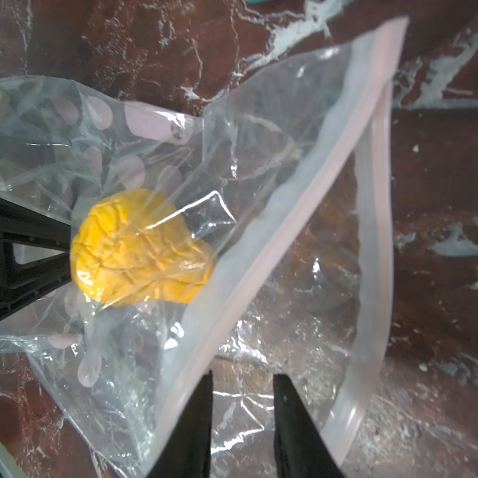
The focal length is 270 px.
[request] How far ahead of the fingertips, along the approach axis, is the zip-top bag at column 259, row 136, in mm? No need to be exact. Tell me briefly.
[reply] Roughly 112 mm.
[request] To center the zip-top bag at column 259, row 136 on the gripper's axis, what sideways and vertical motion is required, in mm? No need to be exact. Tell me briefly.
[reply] Move 10 mm right and 64 mm up.
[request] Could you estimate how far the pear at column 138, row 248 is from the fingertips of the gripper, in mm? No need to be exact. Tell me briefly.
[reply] I estimate 84 mm.
